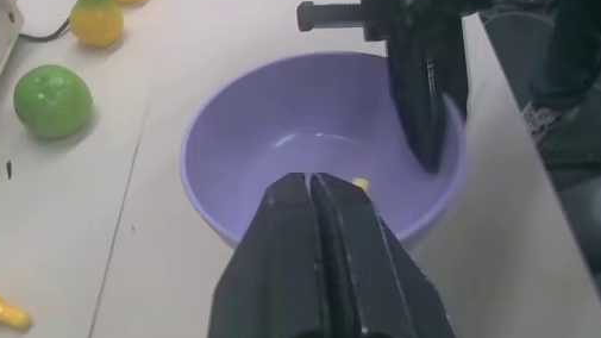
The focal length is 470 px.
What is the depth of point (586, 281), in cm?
31.4
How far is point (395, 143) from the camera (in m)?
0.24
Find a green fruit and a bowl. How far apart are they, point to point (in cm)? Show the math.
Green fruit: pixel (52, 99), depth: about 42.2 cm
Bowl: pixel (306, 112), depth: about 26.3 cm
Gap in the image plane: about 21.9 cm
Depth gap = 42.2 - 26.3 = 15.9 cm
Total distance = sqrt(gap in the image plane^2 + depth gap^2) = sqrt(21.9^2 + 15.9^2) = 27.1 cm
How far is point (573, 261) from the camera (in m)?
0.32
